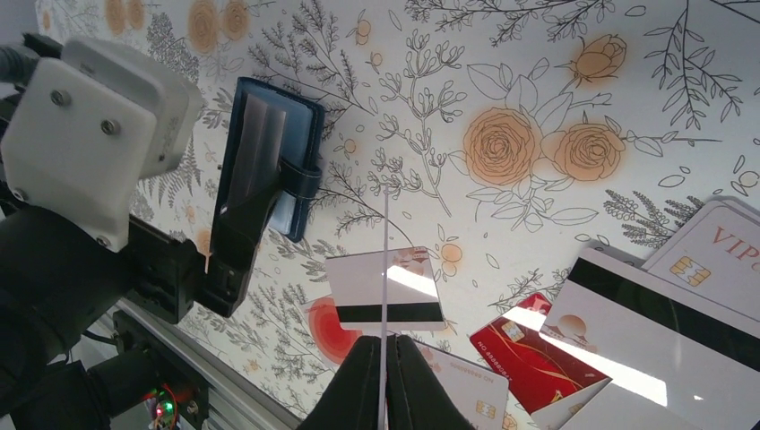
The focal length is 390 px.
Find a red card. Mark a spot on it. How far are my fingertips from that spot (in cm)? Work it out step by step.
Where the fingertips would meet: at (389, 355), depth ~ 9.5 cm
Red card: at (547, 375), depth ~ 20.5 cm
Forward = object depth - fingertip depth = 20.5 - 9.5 = 11.0 cm
Right of the fingertips ~ 8.7 cm
Down from the fingertips ~ 5.1 cm
Straight-line distance = sqrt(forward**2 + right**2 + down**2) = sqrt(11.0**2 + 8.7**2 + 5.1**2) = 14.9 cm
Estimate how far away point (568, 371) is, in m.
0.20
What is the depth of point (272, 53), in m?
0.27
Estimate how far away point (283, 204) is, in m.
0.29
